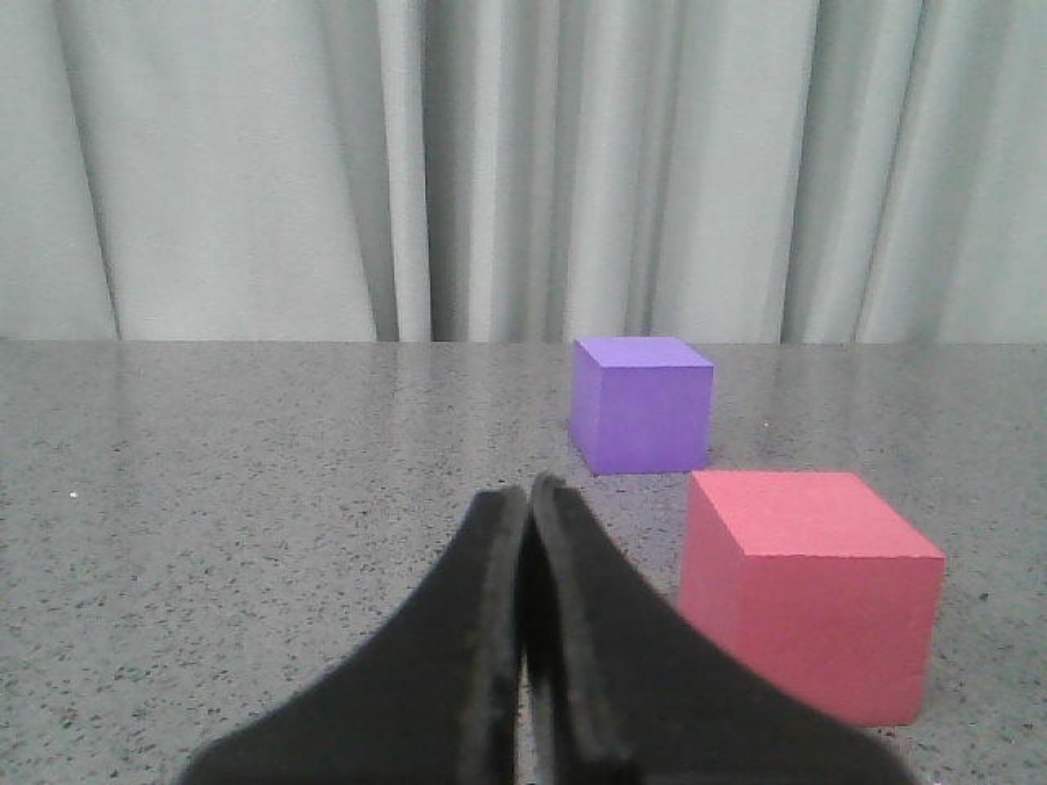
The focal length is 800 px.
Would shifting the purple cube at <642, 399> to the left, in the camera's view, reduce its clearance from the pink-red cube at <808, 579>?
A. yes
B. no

B

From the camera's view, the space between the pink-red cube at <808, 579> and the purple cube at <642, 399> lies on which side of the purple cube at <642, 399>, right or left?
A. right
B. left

A

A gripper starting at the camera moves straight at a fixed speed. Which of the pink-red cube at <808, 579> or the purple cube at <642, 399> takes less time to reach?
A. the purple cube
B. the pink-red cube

B

